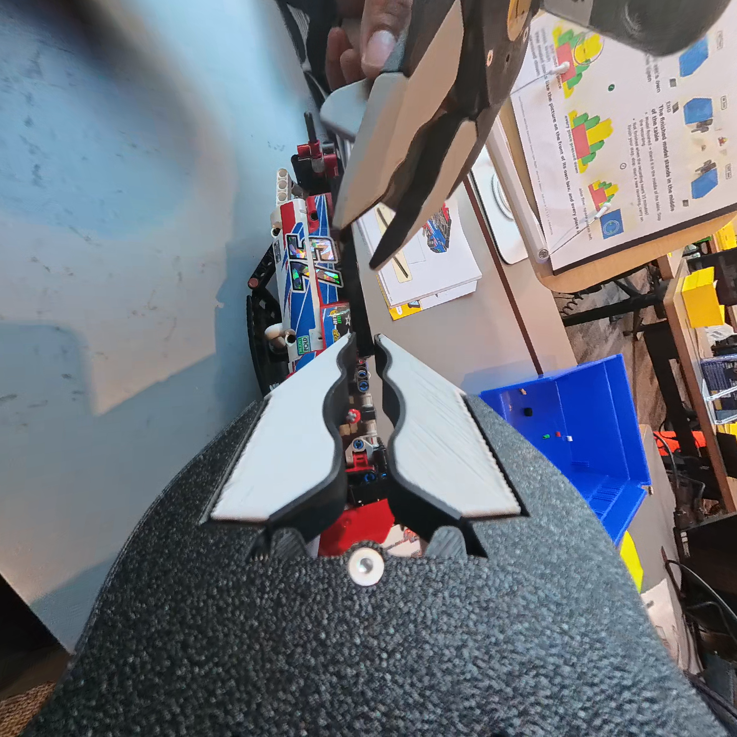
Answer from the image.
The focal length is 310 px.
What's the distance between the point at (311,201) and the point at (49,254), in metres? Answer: About 0.15 m.
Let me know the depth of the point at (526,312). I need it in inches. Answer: About 21 in.
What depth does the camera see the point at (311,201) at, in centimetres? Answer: About 18 cm.
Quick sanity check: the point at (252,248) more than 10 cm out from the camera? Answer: Yes.
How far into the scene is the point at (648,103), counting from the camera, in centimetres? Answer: About 36 cm.
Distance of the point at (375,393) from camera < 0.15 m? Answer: No.
